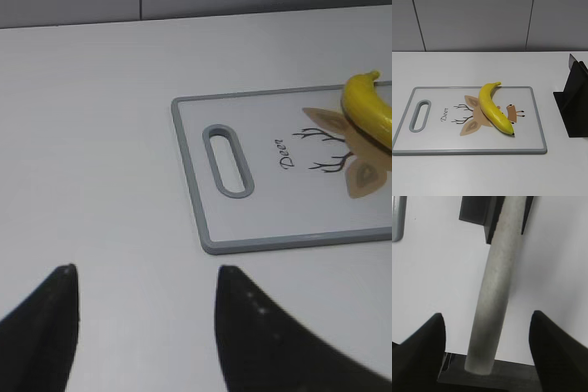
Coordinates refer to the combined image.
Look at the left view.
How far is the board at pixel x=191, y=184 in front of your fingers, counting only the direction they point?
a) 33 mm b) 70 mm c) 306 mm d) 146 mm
c
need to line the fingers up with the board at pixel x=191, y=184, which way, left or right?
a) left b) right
b
